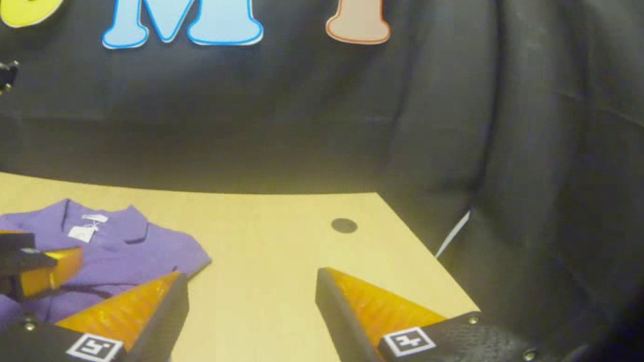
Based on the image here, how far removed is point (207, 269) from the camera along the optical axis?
1.243 ft

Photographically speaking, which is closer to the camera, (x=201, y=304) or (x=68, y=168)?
(x=201, y=304)

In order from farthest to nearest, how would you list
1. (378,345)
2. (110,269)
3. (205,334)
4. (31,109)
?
1. (31,109)
2. (110,269)
3. (205,334)
4. (378,345)

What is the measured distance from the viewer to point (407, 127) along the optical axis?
0.639m

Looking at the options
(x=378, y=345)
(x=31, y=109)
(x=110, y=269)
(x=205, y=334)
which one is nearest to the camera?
(x=378, y=345)

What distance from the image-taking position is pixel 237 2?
16.66 inches

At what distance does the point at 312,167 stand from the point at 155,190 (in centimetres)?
34.5

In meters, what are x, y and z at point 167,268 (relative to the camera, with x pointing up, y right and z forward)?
(-0.146, -0.202, 0.355)

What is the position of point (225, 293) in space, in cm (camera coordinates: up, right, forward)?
(-17.0, -11.3, 34.6)

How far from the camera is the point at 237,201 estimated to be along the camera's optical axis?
1.875 ft

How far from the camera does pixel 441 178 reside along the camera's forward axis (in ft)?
2.190

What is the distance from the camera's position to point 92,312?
0.084 meters

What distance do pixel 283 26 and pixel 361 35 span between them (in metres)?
0.159

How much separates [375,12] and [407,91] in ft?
0.665

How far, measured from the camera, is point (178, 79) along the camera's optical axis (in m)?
0.480

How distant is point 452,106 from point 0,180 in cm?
108.9

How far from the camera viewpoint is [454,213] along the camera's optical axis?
70.0cm

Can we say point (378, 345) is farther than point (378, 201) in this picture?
No

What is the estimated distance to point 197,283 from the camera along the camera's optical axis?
1.151ft

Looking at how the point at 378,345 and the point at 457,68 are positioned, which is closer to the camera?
the point at 378,345

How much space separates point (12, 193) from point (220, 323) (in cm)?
56.8

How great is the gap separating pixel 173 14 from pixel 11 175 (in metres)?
0.613

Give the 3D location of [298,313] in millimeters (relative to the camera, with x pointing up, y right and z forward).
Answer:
(-188, -19, 338)
